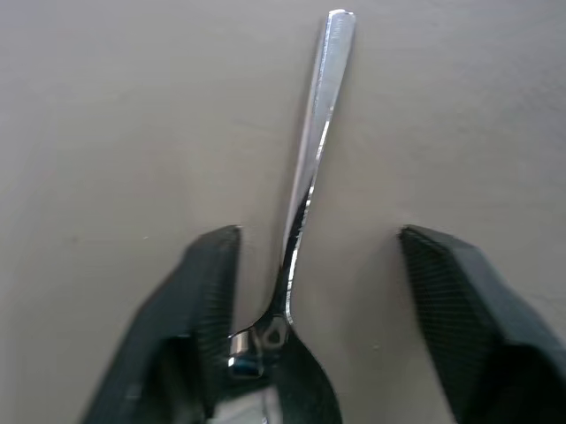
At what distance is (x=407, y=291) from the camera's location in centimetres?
9.8

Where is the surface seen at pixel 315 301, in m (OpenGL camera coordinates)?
(0.008, -0.025, -0.098)

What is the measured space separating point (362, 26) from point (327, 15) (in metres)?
0.012

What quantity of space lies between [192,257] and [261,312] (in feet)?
0.085

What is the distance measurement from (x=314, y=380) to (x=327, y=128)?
7.1cm

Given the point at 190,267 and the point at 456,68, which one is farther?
the point at 456,68

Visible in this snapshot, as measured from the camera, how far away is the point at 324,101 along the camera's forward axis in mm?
108

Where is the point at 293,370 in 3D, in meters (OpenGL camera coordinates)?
(0.002, -0.040, -0.089)

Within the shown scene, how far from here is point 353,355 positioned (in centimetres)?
9.4

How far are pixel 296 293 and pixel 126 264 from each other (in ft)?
0.156

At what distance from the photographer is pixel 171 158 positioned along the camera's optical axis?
105 mm

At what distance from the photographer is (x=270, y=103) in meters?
0.109

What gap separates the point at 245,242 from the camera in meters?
0.101

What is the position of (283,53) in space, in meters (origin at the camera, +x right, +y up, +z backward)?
(-0.001, 0.052, -0.114)

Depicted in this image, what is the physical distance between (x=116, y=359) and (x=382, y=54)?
0.111m

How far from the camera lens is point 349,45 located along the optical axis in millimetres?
113

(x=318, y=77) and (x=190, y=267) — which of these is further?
(x=318, y=77)

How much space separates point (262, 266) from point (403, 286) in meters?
0.040

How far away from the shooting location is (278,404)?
85 millimetres

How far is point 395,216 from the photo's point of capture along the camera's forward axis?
0.101 meters
